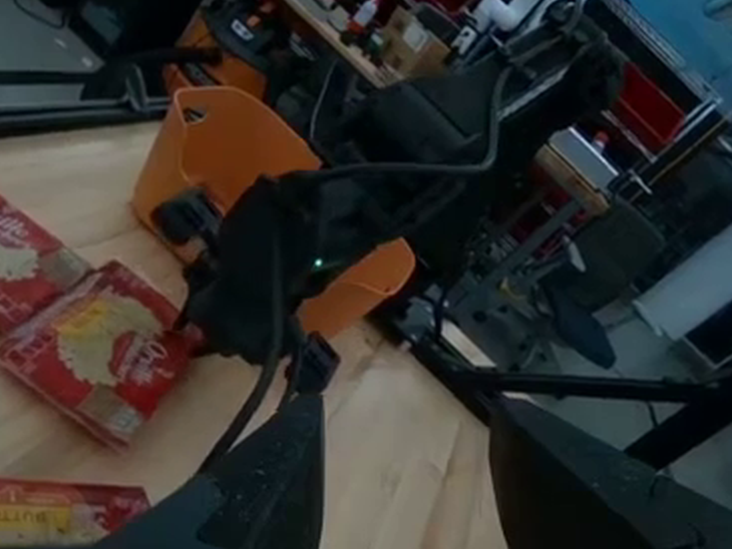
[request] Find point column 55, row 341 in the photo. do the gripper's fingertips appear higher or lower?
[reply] Lower.
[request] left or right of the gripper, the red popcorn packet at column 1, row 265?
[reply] Left.
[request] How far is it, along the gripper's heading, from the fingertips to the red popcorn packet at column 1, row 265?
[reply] Approx. 34.0 centimetres.
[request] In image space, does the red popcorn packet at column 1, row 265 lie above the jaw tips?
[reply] Yes.
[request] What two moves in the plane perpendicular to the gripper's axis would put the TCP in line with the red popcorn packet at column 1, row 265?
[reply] 26.0 centimetres to the left, 6.8 centimetres down.
